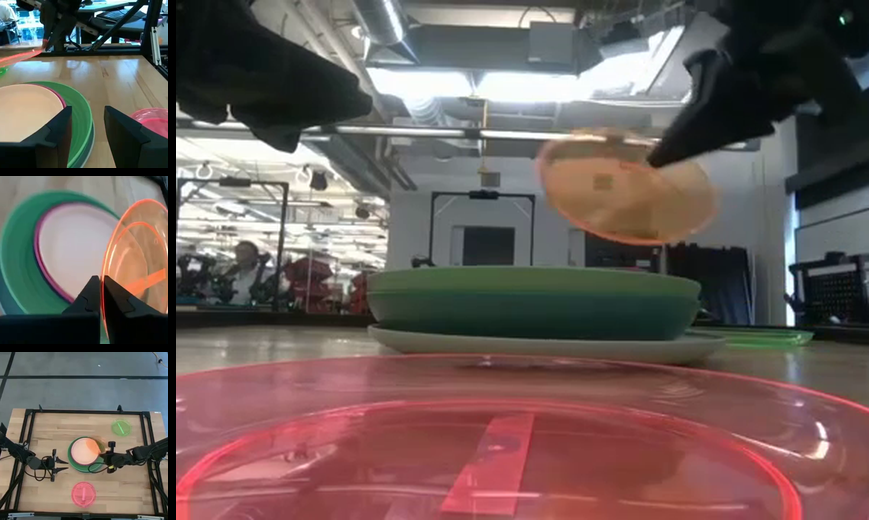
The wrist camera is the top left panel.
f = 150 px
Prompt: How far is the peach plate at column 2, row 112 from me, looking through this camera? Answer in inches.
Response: 11.1 in

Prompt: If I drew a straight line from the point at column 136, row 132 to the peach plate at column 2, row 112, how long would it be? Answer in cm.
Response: 28.1 cm

